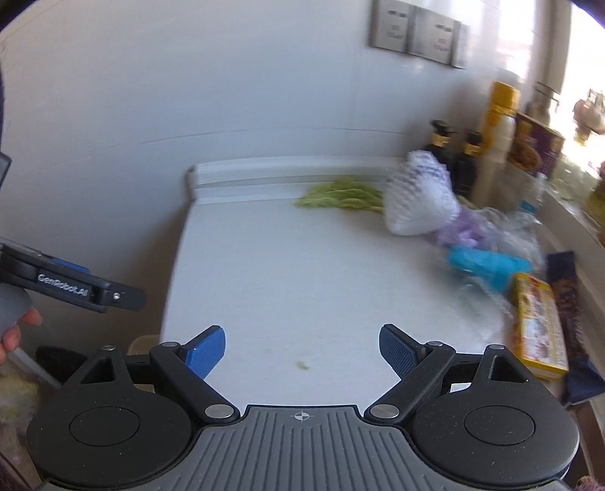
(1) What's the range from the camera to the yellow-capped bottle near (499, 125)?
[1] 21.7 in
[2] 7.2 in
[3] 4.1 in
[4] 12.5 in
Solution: 4
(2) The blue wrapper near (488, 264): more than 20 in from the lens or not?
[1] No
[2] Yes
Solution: 1
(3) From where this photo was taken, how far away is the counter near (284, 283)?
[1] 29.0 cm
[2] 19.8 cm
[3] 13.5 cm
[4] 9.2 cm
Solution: 1
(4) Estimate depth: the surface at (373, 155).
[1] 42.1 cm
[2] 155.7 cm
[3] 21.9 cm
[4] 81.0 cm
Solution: 1
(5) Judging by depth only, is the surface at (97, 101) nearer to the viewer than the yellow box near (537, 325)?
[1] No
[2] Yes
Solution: 1
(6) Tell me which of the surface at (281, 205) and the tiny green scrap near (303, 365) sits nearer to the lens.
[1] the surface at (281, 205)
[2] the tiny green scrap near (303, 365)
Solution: 2
